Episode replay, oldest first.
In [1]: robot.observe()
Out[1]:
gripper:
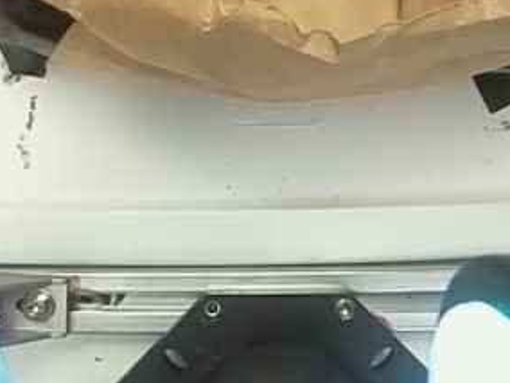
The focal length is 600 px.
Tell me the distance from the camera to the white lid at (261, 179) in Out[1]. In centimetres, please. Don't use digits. Twenty-nine centimetres.
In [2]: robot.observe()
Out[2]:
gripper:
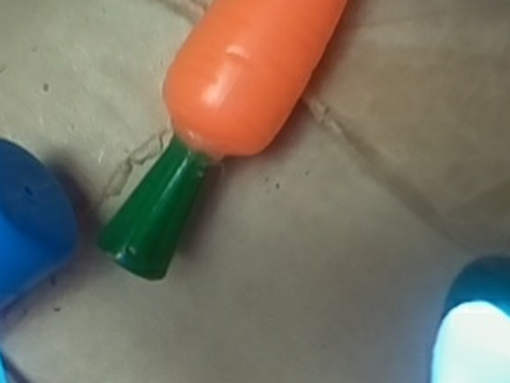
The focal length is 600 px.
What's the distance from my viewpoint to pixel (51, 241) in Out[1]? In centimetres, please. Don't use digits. Twenty-eight centimetres.
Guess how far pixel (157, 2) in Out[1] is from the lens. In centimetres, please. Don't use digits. Sixteen centimetres.
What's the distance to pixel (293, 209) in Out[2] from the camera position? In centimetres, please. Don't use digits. Fifteen centimetres.
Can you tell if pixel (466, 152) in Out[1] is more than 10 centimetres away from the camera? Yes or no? Yes.
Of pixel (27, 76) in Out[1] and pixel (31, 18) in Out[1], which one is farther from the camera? Pixel (27, 76) in Out[1].
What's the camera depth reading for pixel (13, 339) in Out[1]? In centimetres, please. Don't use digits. Twenty-eight centimetres.
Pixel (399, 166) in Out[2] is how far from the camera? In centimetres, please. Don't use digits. Fifteen centimetres.
